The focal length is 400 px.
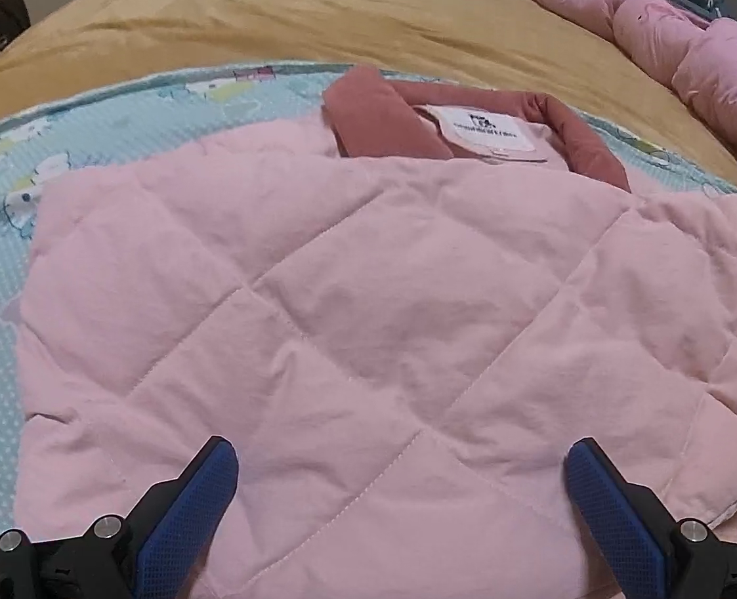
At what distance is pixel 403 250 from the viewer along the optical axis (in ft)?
0.418

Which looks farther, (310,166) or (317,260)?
(310,166)

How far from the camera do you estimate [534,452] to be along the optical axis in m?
0.096

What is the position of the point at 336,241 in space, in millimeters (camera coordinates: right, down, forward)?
(-10, -19, 128)

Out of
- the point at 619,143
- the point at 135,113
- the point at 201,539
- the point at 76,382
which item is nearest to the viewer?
the point at 201,539

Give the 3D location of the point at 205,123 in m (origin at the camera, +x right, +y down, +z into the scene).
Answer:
(-0.128, -0.138, 0.275)

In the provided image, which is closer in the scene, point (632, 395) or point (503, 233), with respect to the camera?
point (632, 395)

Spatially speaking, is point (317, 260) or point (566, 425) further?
point (317, 260)

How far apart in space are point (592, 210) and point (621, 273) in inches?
1.25

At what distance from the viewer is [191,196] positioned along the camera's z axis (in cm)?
13.7

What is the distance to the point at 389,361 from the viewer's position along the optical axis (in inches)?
4.36

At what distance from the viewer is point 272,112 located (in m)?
0.289

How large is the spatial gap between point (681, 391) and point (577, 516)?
64mm

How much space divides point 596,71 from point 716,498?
0.769 meters

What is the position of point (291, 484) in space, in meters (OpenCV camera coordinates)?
(-0.020, 0.045, 0.091)

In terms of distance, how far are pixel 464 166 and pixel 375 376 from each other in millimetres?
94

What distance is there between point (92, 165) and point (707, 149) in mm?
882

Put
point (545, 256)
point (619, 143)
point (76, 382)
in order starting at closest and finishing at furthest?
point (76, 382)
point (545, 256)
point (619, 143)

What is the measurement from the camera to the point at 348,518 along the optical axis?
0.085m

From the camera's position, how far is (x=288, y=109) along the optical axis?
29.3 cm

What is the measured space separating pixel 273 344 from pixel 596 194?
0.470 ft

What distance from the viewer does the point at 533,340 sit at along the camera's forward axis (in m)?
0.114

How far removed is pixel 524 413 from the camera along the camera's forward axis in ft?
0.332
